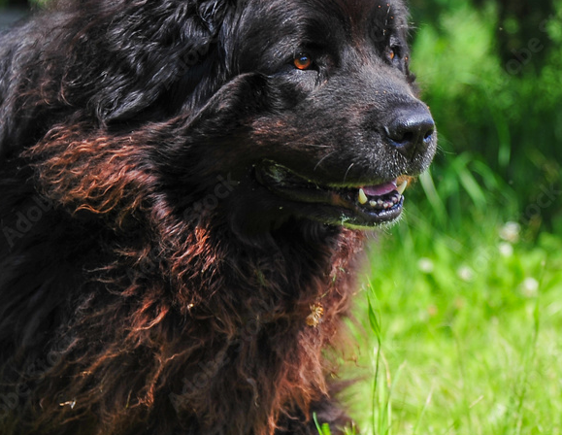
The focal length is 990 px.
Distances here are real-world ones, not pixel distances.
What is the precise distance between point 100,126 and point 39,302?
1.59 feet

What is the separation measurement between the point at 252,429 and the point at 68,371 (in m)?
0.52

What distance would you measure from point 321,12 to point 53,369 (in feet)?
3.83

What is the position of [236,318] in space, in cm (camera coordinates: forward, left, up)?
(264, 12, -27)

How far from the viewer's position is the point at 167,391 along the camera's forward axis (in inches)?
104

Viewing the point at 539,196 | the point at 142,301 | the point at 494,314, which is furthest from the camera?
the point at 539,196

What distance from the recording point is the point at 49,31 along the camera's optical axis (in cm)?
276

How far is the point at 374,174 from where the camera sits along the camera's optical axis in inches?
102

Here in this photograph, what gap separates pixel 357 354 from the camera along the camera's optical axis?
3035 millimetres

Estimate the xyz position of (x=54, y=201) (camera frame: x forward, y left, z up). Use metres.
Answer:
(2.58, 0.59, 0.04)

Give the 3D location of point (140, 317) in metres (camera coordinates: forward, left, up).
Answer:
(2.56, 0.36, -0.26)

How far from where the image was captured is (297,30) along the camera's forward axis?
2.63 meters

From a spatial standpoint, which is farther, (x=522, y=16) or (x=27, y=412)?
(x=522, y=16)

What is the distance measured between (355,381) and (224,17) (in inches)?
44.8

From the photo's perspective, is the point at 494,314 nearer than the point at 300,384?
No

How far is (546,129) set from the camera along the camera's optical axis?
5.52m

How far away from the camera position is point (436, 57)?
22.3 ft

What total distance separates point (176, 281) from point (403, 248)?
229 cm

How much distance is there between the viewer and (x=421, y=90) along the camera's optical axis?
330 cm

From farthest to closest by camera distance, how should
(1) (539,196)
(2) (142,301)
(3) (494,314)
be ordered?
(1) (539,196)
(3) (494,314)
(2) (142,301)

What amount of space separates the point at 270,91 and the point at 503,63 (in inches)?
137

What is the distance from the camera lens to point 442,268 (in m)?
4.58
